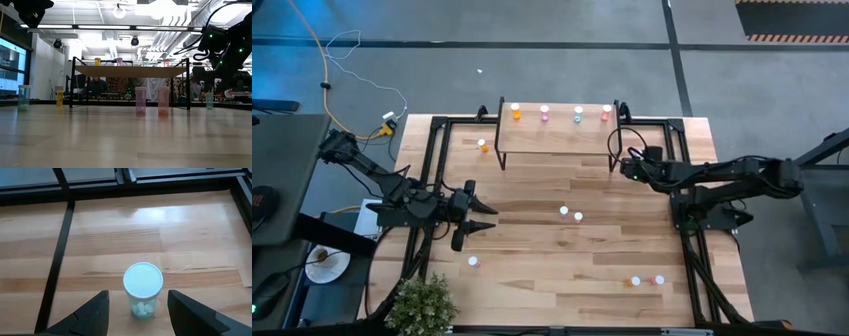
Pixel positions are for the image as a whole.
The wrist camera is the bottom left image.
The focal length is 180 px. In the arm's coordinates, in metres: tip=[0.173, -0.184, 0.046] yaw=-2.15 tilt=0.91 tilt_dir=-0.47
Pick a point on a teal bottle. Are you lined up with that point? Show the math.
Teal bottle: at (142, 289)
Going straight down, the gripper lands at: (142, 299)
Offset right in the picture ≈ 0.000 m
Offset up in the picture ≈ 0.006 m
Picture right, in the arm's axes = (cos(yaw), sin(yaw)) = (cos(-2.15), sin(-2.15)) = (-0.547, -0.837)
Picture up, in the arm's axes = (-sin(yaw), cos(yaw)) = (0.837, -0.547)
Move = offset right * picture right + offset up * picture up = 0.000 * (-0.547, -0.837) + 0.006 * (0.837, -0.547) = (0.005, -0.003) m
Goal = tip + move = (0.173, -0.184) + (0.005, -0.003) = (0.178, -0.187) m
Length of the move = sqrt(0.005^2 + (-0.003)^2) = 0.006 m
Lined up (within 0.02 m)? 0.006 < 0.02, so yes
